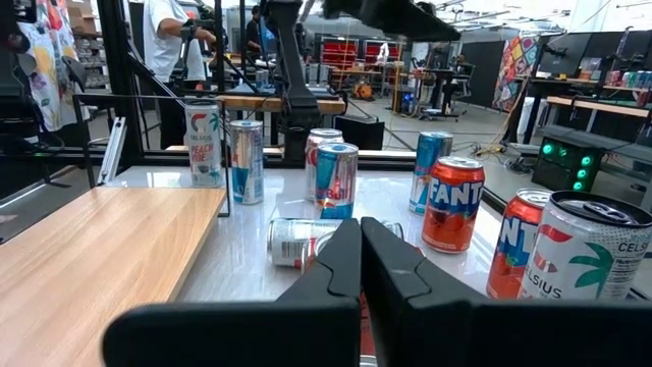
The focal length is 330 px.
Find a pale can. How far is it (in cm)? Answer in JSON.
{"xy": [202, 116], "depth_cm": 44.0}
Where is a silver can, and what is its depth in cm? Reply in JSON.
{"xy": [246, 128], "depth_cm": 51.4}
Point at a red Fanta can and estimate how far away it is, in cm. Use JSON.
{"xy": [458, 172], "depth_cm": 41.3}
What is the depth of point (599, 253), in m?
0.199
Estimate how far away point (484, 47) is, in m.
4.208
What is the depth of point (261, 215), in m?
0.533
